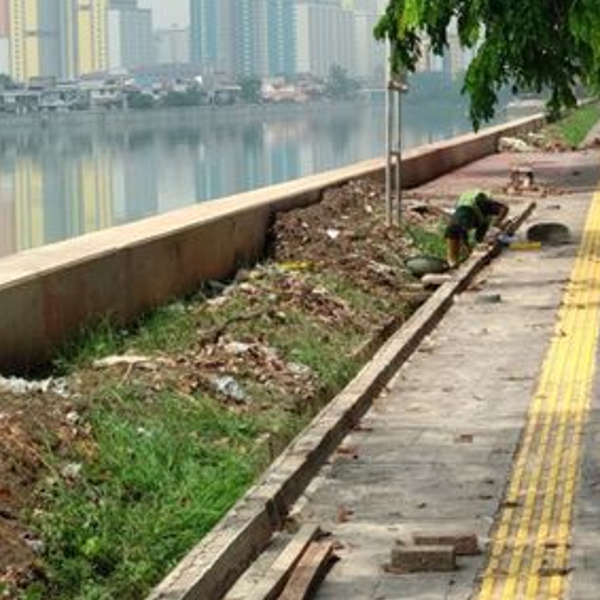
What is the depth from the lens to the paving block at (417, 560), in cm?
734.4
